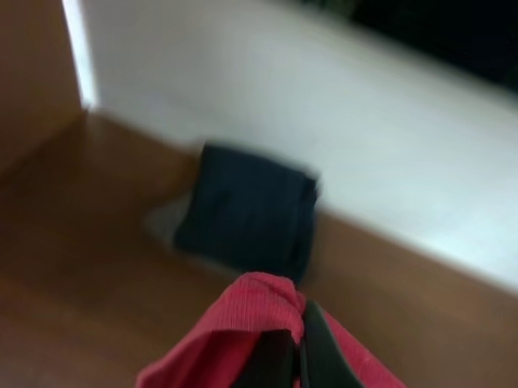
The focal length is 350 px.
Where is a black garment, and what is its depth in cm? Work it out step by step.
Pixel: (246, 226)
Edges: (193, 194), (311, 234)
Size in the image = sqrt((311 - 193)^2 + (234 - 194)^2) = 125 px
Physical size ≈ 24.8 cm
Depth = focal length * physical size / size in the image = 350 * 24.8 / 125 = 69.4 cm
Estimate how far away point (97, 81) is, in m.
0.783
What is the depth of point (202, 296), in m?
0.625
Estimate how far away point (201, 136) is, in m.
0.810
